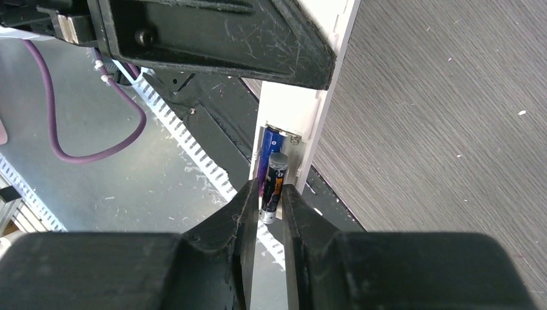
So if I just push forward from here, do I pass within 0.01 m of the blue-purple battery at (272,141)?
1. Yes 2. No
2
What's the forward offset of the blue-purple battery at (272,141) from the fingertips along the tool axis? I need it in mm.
9 mm
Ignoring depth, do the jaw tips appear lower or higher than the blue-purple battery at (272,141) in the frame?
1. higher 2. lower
2
